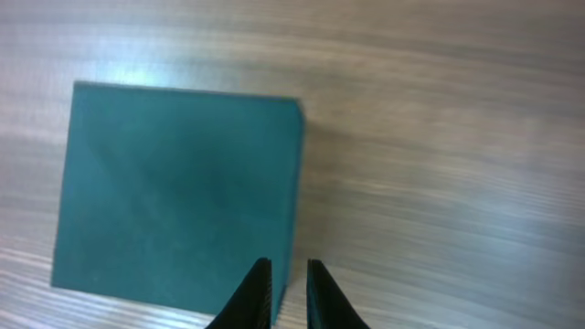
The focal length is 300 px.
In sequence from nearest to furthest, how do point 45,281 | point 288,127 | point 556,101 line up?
point 288,127, point 556,101, point 45,281

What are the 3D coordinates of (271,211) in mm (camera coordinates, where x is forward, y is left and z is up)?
(232, 14, -37)

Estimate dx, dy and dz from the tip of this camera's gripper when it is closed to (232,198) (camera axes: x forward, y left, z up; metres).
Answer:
(0.141, 0.045, 0.007)

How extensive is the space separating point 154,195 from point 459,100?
30.2cm

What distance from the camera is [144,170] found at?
0.245 metres

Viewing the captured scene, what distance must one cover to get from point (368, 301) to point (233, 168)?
196 mm

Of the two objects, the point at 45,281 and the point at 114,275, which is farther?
the point at 45,281

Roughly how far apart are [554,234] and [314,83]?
0.910ft

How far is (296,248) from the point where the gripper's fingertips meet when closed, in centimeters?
22.3

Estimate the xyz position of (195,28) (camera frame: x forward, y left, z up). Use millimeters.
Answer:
(332, 106, 152)

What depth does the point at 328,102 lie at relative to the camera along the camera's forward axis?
31.2cm

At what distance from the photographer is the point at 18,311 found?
34.3 cm

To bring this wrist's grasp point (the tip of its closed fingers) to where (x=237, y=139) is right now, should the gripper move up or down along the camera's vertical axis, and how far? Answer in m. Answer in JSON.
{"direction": "up", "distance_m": 0.054}

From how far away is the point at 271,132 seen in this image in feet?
0.769

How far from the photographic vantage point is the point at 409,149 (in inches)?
11.87

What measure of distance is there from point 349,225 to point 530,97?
21.9 cm

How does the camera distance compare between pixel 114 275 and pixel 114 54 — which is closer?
pixel 114 275

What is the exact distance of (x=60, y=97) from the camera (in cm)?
34.7

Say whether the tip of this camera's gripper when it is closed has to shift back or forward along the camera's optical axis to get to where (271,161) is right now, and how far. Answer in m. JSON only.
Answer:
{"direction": "forward", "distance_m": 0.139}

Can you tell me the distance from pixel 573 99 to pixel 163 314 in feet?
1.562

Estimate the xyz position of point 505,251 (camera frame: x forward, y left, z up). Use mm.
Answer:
(288, -212, -86)

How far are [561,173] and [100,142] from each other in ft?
1.403

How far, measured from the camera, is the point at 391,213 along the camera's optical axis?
0.301 meters

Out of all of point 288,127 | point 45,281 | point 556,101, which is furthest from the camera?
point 45,281

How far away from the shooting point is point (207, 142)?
0.787ft

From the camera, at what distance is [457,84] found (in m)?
0.299
